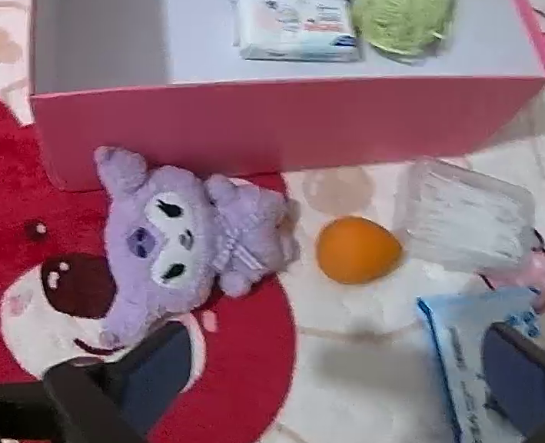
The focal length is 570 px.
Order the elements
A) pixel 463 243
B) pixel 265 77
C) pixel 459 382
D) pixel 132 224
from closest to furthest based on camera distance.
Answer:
pixel 132 224 → pixel 459 382 → pixel 463 243 → pixel 265 77

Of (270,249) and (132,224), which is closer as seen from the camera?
(132,224)

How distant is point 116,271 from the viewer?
29.3 cm

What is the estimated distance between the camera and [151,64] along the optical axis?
0.36 meters

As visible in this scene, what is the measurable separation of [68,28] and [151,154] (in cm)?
13.5

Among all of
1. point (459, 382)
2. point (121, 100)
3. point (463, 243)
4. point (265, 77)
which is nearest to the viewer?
point (121, 100)

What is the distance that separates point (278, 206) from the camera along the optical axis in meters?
0.32

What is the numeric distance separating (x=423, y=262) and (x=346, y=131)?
0.10 meters

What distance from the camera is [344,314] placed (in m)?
0.34

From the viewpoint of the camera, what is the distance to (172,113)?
0.26 m

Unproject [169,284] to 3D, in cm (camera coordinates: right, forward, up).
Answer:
(-5.3, 29.3, -3.3)

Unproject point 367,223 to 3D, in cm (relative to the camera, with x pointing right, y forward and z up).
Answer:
(5.5, 33.0, -0.1)

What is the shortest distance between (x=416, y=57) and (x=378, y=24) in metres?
0.05

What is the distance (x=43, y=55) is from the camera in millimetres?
272

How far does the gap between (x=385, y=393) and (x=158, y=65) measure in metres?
0.25

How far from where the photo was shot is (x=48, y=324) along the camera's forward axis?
11.65 inches

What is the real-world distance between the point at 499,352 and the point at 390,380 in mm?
212

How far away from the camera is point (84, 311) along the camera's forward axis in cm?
30.4

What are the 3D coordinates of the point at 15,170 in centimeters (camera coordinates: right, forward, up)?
(-15.5, 32.2, 2.9)

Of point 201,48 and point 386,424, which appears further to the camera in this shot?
point 201,48

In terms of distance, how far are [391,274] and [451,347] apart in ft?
0.20

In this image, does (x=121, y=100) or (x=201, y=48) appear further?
(x=201, y=48)

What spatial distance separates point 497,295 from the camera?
1.121ft
